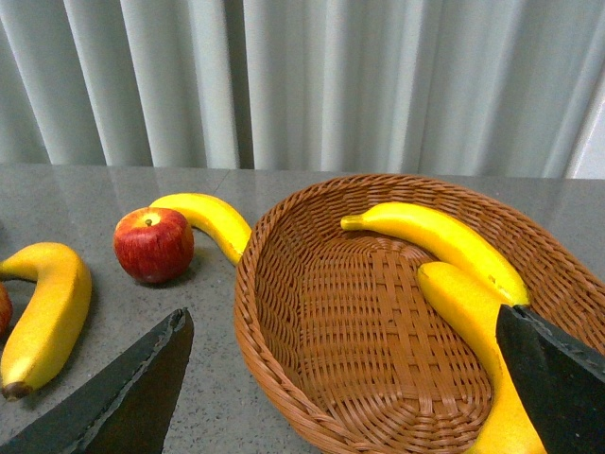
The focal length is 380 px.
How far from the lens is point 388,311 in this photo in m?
0.322

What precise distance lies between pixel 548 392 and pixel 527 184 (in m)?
0.612

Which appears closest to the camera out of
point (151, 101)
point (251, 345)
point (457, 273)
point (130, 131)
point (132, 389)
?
point (132, 389)

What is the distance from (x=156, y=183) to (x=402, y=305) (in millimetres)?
434

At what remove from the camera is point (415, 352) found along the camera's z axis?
0.283m

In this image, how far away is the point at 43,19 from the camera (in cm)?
54.1

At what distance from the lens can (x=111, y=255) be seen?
409 mm

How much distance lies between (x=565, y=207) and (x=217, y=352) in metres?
0.510

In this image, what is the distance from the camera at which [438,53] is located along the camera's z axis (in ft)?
1.880

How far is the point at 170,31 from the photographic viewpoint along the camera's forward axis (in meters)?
0.570

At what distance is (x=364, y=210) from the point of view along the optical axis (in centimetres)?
43.2

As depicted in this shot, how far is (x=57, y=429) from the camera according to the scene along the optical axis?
0.198 feet

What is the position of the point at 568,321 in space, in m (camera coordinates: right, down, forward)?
(0.194, 0.065, 0.273)

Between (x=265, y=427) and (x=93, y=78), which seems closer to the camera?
(x=265, y=427)

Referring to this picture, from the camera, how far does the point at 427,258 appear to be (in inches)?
15.28

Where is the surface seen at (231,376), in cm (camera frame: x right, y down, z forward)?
(-5.2, 10.6, 27.3)

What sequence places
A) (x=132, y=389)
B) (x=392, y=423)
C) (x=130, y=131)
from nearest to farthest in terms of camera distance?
(x=132, y=389)
(x=392, y=423)
(x=130, y=131)

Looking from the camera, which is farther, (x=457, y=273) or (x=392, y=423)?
(x=457, y=273)

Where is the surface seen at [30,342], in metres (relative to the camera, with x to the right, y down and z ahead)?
(-0.189, 0.077, 0.259)

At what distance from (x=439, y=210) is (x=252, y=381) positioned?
10.59 inches

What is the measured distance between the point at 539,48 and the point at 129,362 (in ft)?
2.269

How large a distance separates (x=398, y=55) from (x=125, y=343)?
536 millimetres

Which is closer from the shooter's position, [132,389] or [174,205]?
[132,389]
